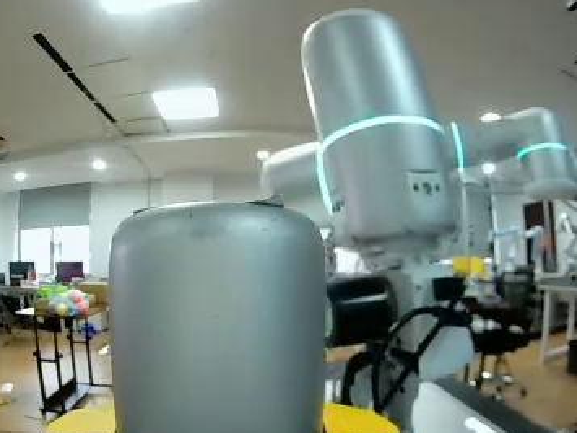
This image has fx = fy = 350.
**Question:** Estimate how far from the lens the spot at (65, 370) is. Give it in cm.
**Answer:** 236.4cm

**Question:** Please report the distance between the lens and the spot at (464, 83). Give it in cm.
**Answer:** 291.3cm

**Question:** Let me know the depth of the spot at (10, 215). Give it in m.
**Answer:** 4.406m

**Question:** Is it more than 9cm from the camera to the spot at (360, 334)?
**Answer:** yes

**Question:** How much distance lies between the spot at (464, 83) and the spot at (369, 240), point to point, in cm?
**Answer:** 346.5cm

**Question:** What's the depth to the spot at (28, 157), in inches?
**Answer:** 138.7in

